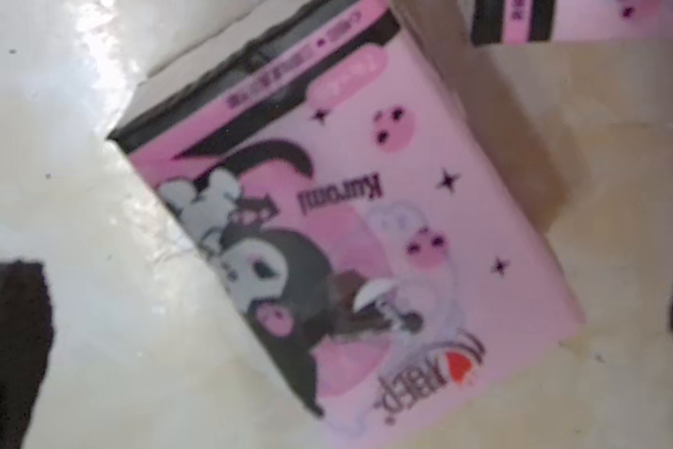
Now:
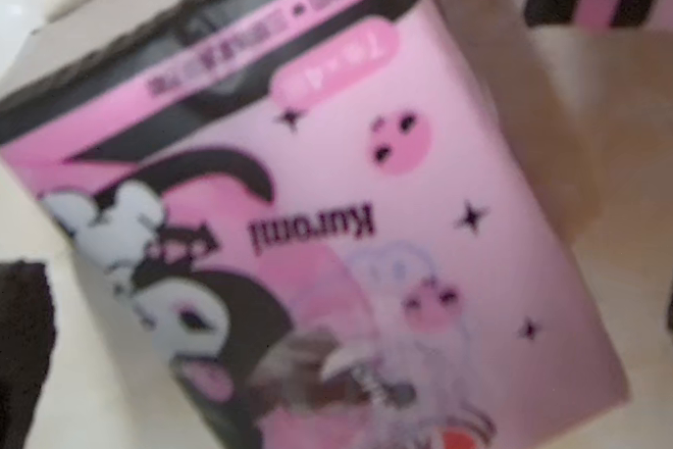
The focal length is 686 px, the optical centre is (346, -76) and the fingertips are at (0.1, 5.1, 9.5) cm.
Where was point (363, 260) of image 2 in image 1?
[376, 216]
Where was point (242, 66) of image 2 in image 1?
[286, 83]
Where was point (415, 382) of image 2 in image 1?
[421, 311]
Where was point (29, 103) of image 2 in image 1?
[148, 122]
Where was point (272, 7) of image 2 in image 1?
[304, 42]
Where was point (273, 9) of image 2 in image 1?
[304, 44]
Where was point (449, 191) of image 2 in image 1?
[430, 162]
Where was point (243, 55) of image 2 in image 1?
[287, 75]
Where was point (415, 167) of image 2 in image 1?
[405, 146]
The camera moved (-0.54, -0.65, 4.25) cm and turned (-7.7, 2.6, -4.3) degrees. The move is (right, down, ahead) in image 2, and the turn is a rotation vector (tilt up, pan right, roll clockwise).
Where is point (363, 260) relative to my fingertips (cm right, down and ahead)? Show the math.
Match in image 1: (376, 216)
Lens distortion: small
With the camera's turn undone = (376, 216) rotated by (7.7, -2.6, 4.3) degrees = (327, 113)
Disparity in y = 113 - 260 = -147 px
Pixels from centre = 113 - (-76) = 189 px
Depth = (focal length × move down - pixels from centre × move ahead) / disparity = (686 × (-0.65) - 189 × 4.25) / (-147) = (-445.9 - 803.25) / (-147) = -1249.15 / (-147) = 8.5 cm
Right of the camera ≈ 0.2 cm
Down from the camera ≈ 3.9 cm
From the fingertips = (right, down, depth) - fingertips = (0.2, 3.9, 8.5) - (0.1, 5.1, 9.5) = (0.1, -1.2, -1.0) cm
Between the fingers? maybe
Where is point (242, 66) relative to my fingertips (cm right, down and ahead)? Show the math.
Match in image 1: (286, 83)
Lens distortion: small, but non-square pixels can throw off triangulation
Depth ≈ 7.6 cm
Right of the camera = (x - centre x) × depth / focal length = (242 - 346) × 7.6 / 686 = -1.2 cm
Down from the camera = (y - centre y) × depth / focal length = (66 - (-76)) × 7.6 / 686 = 1.6 cm
From the fingertips = (right, down, depth) - fingertips = (-1.2, 1.6, 7.6) - (0.1, 5.1, 9.5) = (-1.3, -3.5, -1.9) cm
Between the fingers? no
